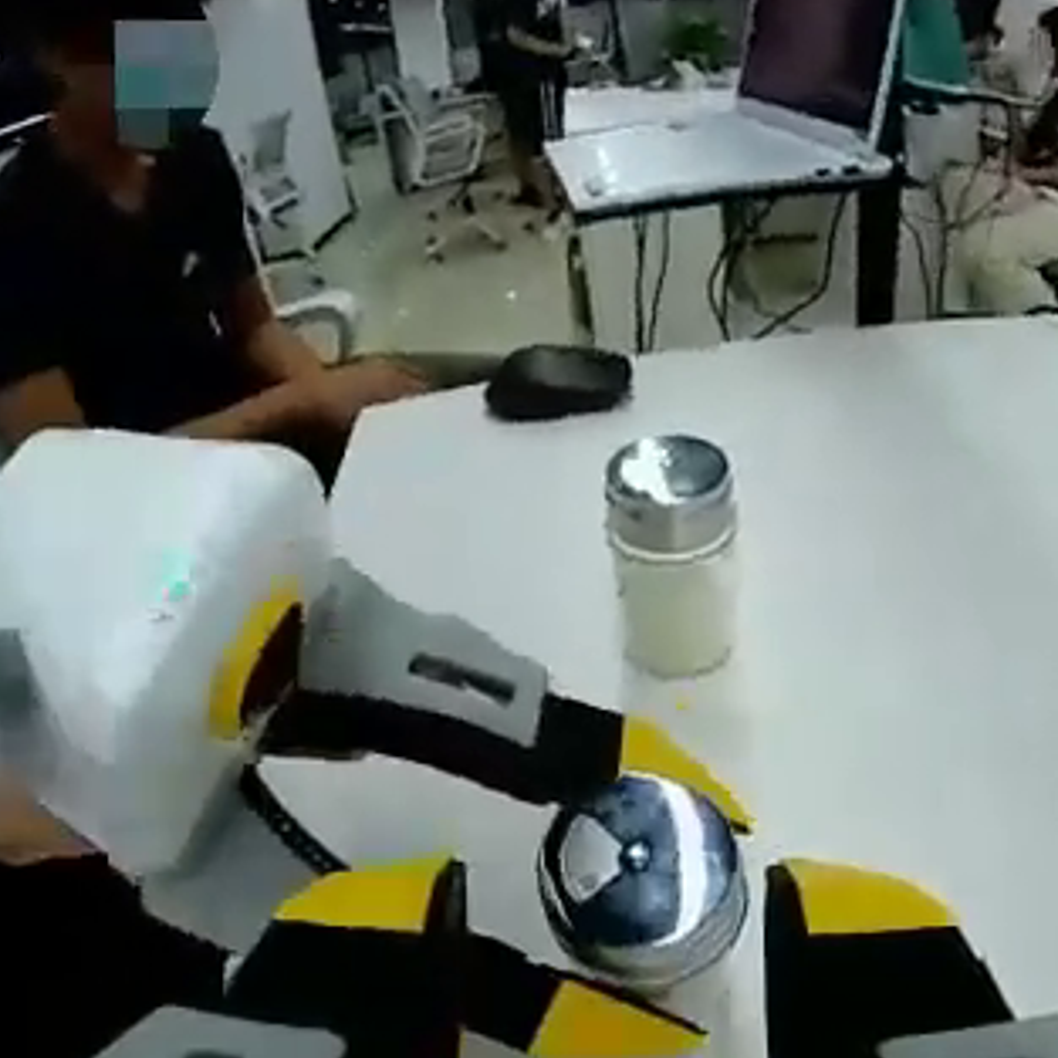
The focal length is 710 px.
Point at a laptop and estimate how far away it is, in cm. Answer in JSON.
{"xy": [799, 126], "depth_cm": 58.5}
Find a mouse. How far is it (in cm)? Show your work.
Location: (542, 380)
Edge pixels: (491, 383), (630, 383)
Size in the image = 630 - 491 = 139 px
True size ≈ 9.3 cm
Distance from the camera = focal length * true size / size in the image = 710 * 9.3 / 139 = 47.5 cm
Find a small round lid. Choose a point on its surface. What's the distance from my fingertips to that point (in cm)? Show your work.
Where the fingertips would meet: at (669, 837), depth ≈ 12.8 cm
Small round lid: at (670, 481), depth ≈ 24.2 cm
Forward = object depth - fingertip depth = 24.2 - 12.8 = 11.4 cm
Right of the fingertips ≈ 0.9 cm
Down from the fingertips ≈ -7.7 cm
Distance = sqrt(forward^2 + right^2 + down^2) = sqrt(11.4^2 + 0.9^2 + (-7.7)^2) = 13.8 cm
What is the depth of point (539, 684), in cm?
17.1
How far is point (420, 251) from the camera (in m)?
3.690
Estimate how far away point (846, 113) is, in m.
0.497
